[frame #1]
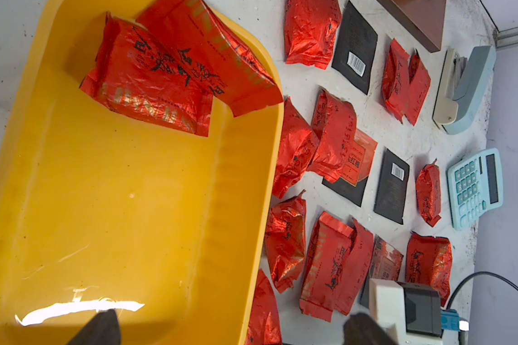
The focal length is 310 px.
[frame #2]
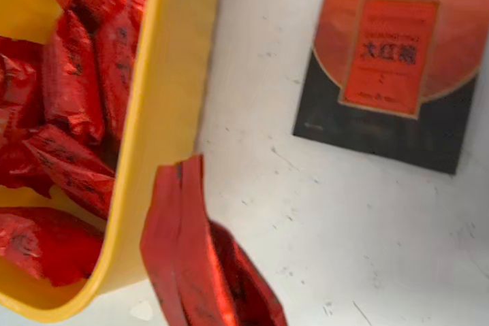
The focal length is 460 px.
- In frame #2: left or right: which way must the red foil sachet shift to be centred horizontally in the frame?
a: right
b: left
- a
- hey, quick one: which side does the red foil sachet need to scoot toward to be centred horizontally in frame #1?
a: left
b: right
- b
